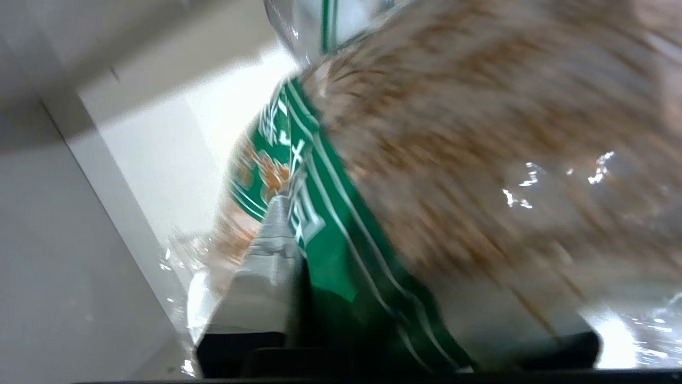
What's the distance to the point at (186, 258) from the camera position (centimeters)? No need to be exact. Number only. 32
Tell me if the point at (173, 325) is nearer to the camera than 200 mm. nope
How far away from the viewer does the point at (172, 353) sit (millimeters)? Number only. 376
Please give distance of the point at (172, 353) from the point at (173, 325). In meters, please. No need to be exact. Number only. 0.03
